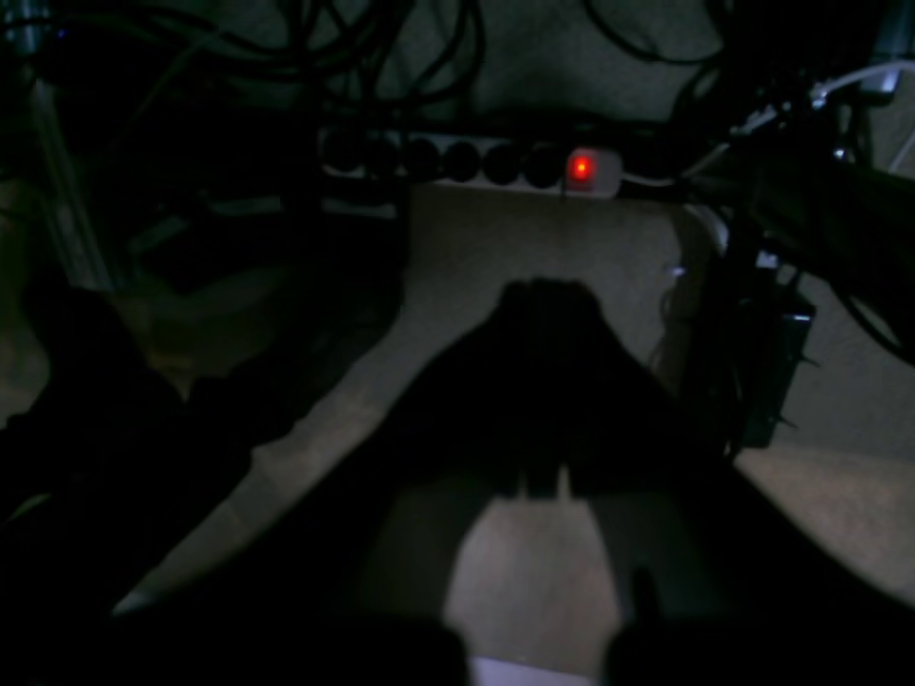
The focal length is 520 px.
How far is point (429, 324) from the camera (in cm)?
70.7
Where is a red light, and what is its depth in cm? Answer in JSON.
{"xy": [582, 170], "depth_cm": 51.9}
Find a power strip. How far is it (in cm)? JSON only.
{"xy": [510, 165], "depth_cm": 52.8}
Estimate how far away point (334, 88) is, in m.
0.565
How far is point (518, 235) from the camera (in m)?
0.636
